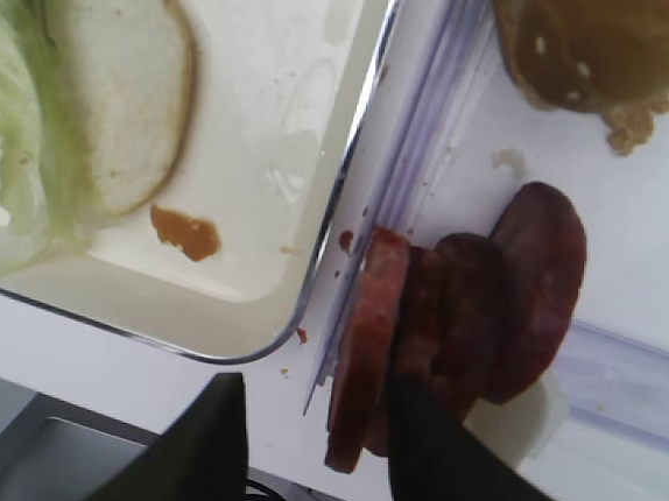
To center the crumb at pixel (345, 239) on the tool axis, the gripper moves 10 mm to the right and 11 mm up.
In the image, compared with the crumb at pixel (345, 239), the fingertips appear lower.
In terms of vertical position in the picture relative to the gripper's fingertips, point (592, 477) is further down.
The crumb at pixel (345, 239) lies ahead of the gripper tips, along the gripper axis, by 81 mm.
